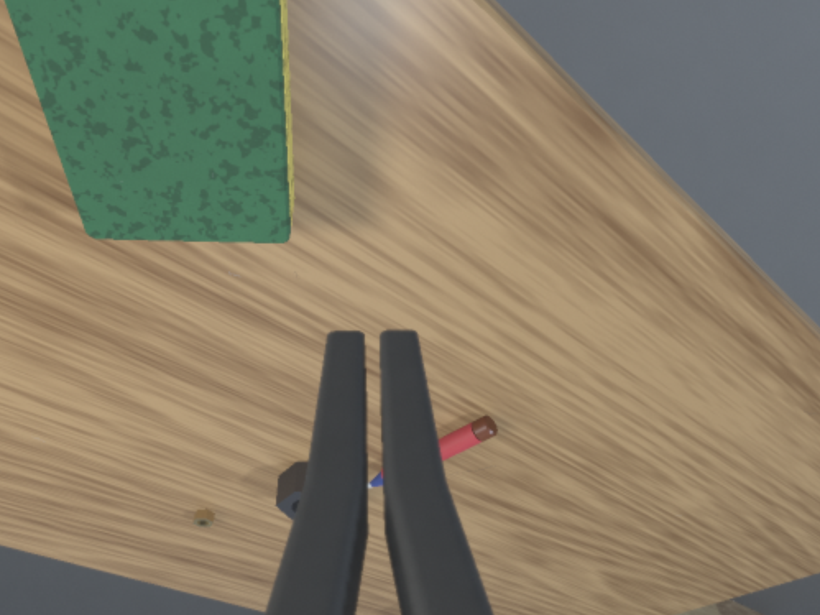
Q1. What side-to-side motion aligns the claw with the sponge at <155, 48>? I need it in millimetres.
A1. 59 left

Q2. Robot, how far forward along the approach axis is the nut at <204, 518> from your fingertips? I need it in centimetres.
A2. 10.6

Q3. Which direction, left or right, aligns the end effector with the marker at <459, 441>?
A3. right

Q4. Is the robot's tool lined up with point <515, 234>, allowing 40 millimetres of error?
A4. nope

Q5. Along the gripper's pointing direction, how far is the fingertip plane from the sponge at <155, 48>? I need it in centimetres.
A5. 9.9

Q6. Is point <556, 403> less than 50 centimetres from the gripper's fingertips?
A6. yep

